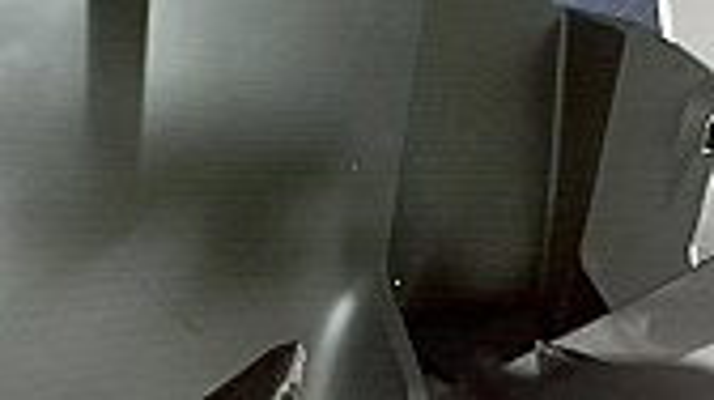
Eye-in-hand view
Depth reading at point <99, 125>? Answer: Looking through the camera, point <99, 125> is about 5.2 inches away.
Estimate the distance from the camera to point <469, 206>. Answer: The distance between the camera and point <469, 206> comes out to 10.8 inches.
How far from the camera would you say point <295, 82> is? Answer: The image puts point <295, 82> at a depth of 6.5 inches.
